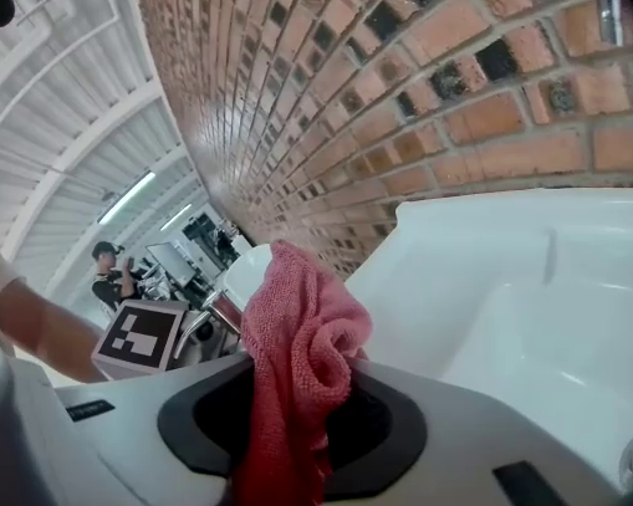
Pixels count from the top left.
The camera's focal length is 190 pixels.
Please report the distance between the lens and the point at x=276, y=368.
Depth: 0.087 m.
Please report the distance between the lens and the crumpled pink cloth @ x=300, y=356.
Depth: 0.088 m.
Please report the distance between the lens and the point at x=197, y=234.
Depth: 3.302 m.
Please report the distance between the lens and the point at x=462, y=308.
Depth: 0.206 m.
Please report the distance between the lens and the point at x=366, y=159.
Depth: 0.401 m.
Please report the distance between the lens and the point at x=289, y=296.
Depth: 0.104 m.
